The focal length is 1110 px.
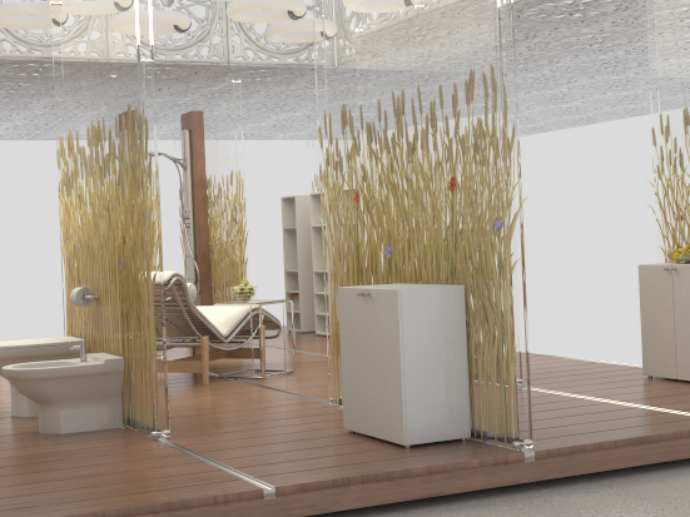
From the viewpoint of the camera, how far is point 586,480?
16.8 ft

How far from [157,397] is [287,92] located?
8187mm

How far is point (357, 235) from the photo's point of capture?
616cm

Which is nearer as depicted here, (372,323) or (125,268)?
(372,323)

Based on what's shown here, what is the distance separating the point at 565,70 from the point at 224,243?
4.49 metres

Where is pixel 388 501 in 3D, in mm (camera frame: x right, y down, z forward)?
(176, 989, 4567)

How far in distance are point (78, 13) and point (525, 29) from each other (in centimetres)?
489

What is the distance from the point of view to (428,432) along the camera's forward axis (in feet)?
16.9

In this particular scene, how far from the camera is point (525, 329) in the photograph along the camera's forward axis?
16.4 ft

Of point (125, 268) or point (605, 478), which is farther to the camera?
point (125, 268)

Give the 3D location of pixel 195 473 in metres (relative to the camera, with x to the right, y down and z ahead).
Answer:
(-0.63, 0.91, 4.68)

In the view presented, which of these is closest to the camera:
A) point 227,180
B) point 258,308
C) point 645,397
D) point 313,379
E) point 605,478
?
point 605,478

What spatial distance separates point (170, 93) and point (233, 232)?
2.69 metres

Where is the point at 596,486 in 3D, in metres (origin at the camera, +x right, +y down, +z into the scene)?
(1.10, 1.00, 4.99)

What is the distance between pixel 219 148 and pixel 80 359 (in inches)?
218

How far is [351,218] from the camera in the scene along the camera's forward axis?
20.4 feet

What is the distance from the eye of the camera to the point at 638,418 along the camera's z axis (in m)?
5.74

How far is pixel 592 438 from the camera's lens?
523 centimetres

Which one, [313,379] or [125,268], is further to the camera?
[313,379]

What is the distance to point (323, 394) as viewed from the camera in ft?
23.0

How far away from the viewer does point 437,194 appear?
5.43 m

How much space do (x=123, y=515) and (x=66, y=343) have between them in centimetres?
259

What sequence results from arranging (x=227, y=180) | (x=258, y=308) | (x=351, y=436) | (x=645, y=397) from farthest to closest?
1. (x=227, y=180)
2. (x=258, y=308)
3. (x=645, y=397)
4. (x=351, y=436)
